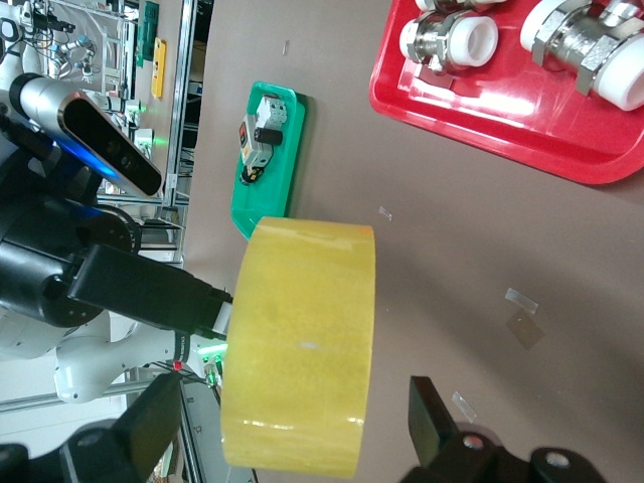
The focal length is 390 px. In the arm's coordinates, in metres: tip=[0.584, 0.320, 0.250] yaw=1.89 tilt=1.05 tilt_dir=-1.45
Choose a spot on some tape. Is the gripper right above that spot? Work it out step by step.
Tape: pixel (302, 333)
Where the gripper would land: (298, 384)
Gap right in the picture ≈ 0.015 m
Gap up in the picture ≈ 0.024 m
Picture right, in the arm's axes = (cos(yaw), sin(yaw)) = (cos(1.89), sin(1.89)) = (-0.314, 0.949)
Picture up, in the arm's axes = (-sin(yaw), cos(yaw)) = (-0.949, -0.314)
Move = gap right × picture right + gap up × picture up = 0.015 × (-0.314, 0.949) + 0.024 × (-0.949, -0.314) = (-0.027, 0.007) m
Goal = tip + move = (0.584, 0.320) + (-0.027, 0.007) = (0.557, 0.327) m
Length of the move = √((-0.027)² + 0.007²) = 0.028 m
Lined up (within 0.02 m)? 0.028 ≥ 0.02, so no
